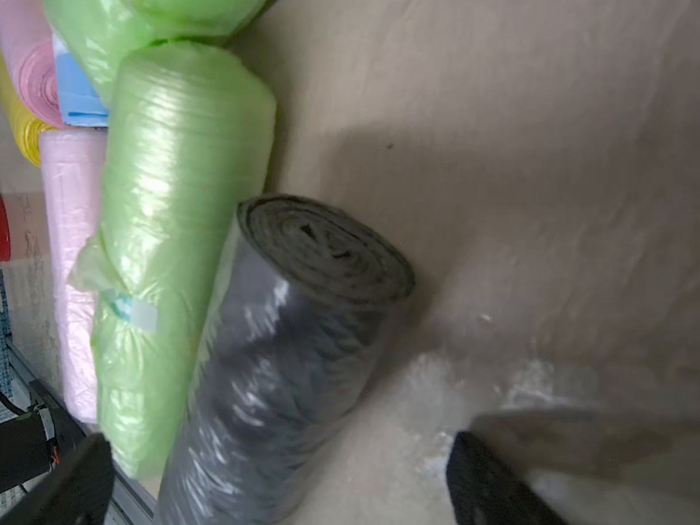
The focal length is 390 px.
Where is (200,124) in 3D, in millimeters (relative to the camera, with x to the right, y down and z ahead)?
(-41, -35, 99)

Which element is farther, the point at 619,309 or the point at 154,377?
the point at 154,377

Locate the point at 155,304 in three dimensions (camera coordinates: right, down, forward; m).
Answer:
(-0.063, 0.013, 0.117)

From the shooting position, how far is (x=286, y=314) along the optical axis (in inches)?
3.33

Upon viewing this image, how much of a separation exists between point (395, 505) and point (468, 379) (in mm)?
47

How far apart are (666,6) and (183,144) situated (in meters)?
0.103

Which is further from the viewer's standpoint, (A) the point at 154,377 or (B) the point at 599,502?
(A) the point at 154,377

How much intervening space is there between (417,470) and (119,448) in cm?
11.4

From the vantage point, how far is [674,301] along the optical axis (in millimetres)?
82

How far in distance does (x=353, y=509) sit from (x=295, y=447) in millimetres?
49

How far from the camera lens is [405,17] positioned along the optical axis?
0.099 meters

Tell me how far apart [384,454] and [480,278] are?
60 millimetres

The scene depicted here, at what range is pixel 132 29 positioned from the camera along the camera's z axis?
0.330 ft

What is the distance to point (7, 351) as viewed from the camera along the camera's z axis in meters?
0.594

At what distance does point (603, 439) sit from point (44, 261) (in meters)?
0.451

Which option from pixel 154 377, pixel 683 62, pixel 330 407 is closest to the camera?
pixel 683 62

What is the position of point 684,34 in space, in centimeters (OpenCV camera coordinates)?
(5.5, -3.6, 7.4)

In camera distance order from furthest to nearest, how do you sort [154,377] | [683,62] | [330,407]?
[154,377] → [330,407] → [683,62]

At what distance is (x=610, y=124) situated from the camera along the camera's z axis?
3.22 inches

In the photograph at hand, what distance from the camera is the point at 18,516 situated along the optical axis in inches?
2.38

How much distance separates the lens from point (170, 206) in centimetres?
10.6

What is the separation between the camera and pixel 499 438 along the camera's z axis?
10.4 centimetres

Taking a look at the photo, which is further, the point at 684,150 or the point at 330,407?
the point at 330,407
